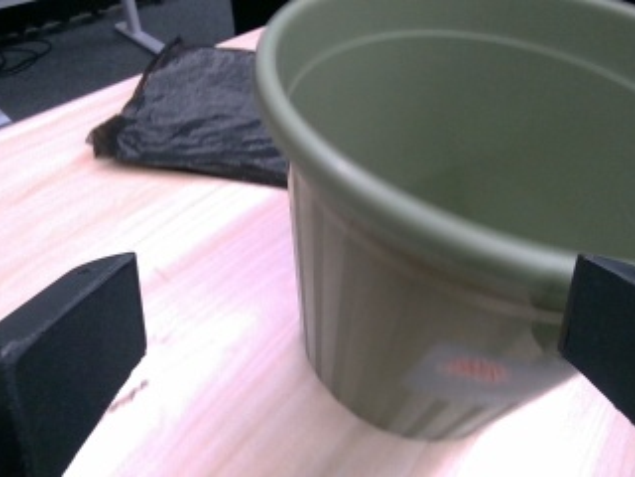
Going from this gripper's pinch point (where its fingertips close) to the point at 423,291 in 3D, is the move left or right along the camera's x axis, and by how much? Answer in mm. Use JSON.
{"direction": "right", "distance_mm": 25}

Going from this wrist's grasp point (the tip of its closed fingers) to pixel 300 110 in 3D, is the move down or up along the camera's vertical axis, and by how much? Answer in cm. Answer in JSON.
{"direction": "up", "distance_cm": 7.3}

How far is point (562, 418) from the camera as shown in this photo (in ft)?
0.917

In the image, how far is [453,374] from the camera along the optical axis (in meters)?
0.171

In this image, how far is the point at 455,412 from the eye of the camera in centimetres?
20.7

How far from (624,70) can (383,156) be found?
0.453 feet

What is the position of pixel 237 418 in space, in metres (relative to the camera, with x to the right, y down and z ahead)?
(-0.050, 0.112, 0.267)

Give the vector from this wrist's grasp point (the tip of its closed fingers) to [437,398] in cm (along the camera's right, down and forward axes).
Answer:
(4.6, 6.5, 8.1)

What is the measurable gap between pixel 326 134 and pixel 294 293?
13.1 cm

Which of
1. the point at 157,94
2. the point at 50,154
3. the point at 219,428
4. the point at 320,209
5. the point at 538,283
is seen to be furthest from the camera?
the point at 157,94

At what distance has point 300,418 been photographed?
0.887ft

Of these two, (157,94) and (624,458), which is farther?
(157,94)

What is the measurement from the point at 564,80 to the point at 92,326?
0.274m

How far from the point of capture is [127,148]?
41.9 cm

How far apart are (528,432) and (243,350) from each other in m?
0.192

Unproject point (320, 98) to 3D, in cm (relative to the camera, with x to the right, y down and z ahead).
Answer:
(0.2, -7.8, 24.0)

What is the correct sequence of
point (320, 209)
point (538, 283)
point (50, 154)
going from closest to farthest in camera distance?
point (538, 283), point (320, 209), point (50, 154)

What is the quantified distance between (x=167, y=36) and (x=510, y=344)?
233.7 centimetres

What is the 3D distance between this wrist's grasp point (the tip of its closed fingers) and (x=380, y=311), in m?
0.054

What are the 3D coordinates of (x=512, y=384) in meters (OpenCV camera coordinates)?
(0.077, 0.058, 0.169)

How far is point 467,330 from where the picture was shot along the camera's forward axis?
143 millimetres

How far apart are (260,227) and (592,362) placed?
31.1cm

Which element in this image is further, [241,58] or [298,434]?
[241,58]

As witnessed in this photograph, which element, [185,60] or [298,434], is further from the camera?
[185,60]

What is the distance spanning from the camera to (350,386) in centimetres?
23.9

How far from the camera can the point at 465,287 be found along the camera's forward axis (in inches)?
4.81

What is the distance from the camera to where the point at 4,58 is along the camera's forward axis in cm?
187.3
